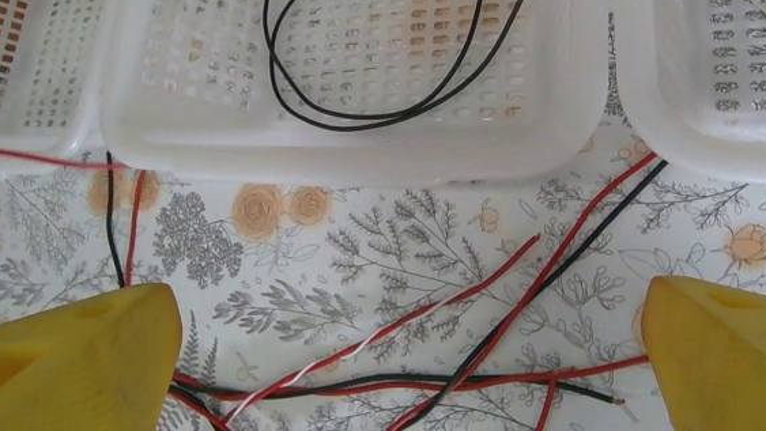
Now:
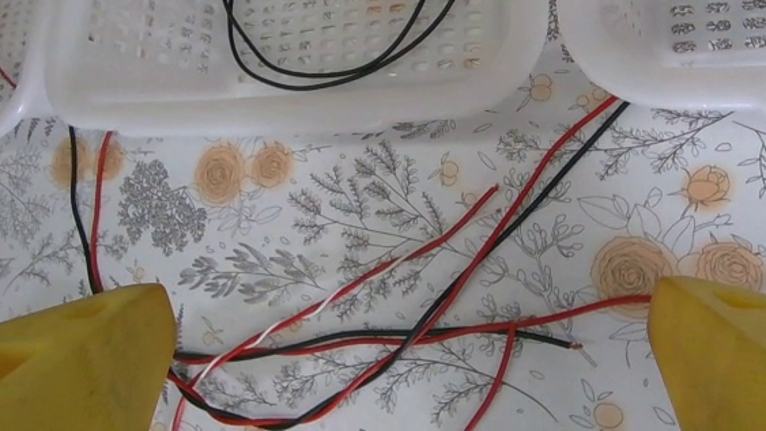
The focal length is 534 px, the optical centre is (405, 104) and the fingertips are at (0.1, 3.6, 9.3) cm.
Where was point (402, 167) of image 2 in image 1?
[441, 212]
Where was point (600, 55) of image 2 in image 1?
[655, 119]
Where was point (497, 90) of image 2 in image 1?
[554, 156]
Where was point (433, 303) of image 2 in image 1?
[473, 350]
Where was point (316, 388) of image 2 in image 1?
[351, 429]
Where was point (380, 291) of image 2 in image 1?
[418, 335]
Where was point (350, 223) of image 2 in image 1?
[388, 265]
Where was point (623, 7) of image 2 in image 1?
[673, 69]
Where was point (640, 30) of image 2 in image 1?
[685, 89]
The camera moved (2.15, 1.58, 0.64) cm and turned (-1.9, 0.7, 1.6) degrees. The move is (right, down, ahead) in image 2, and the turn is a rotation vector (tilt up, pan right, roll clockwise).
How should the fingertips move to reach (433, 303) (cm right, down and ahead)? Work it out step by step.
In image 1: (473, 350)
Lens distortion: small
Corrected for the turn = (473, 350) rotated by (1.9, -0.7, -1.6) degrees = (472, 327)
Shift in x = 472 - 433 = 39 px
Pixels from centre = 472 - 405 = 67 px
Depth = (focal length * move right - pixels from centre * move ahead) / shift = (534 * 2.15 - 67 * 0.64) / 39 = (1148.1 - 42.88) / 39 = 1105.22 / 39 = 28.3 cm
Right of the camera = (x - centre x) * depth / focal length = (433 - 405) * 28.3 / 534 = 1.5 cm
Down from the camera = (y - centre y) * depth / focal length = (303 - 104) * 28.3 / 534 = 10.5 cm
Offset = (right, down, depth) - fingertips = (1.5, 10.5, 28.3) - (0.1, 3.6, 9.3) = (1.4, 6.9, 19.0) cm
Is that point where the fingertips would close? no
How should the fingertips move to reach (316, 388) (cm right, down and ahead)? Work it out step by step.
In image 1: (351, 429)
Lens distortion: small
Corrected for the turn = (351, 429) rotated by (1.9, -0.7, -1.6) degrees = (354, 407)
Shift in x = 354 - 316 = 38 px
Pixels from centre = 354 - 405 = -51 px
Depth = (focal length * move right - pixels from centre * move ahead) / shift = (534 * 2.15 - (-51) * 0.64) / 38 = (1148.1 - (-32.64)) / 38 = 1180.74 / 38 = 31.1 cm
Right of the camera: about -5.2 cm
Down from the camera: about 16.7 cm
Offset = (right, down, depth) - fingertips = (-5.2, 16.7, 31.1) - (0.1, 3.6, 9.3) = (-5.3, 13.1, 21.8) cm
Is that point where the fingertips would close? no
